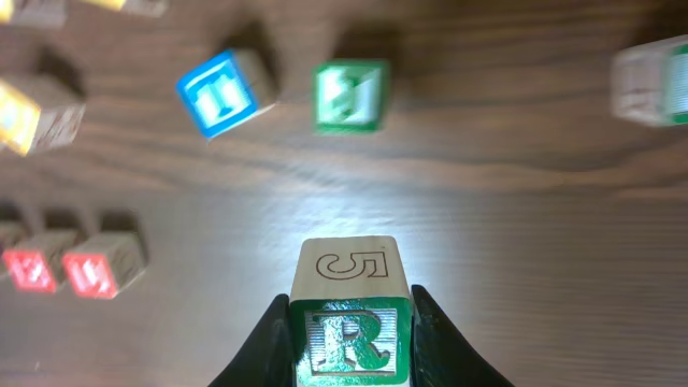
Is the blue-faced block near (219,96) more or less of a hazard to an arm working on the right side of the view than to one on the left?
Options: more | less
less
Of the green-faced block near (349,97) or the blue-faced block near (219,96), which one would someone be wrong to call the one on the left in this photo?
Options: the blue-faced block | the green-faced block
the green-faced block
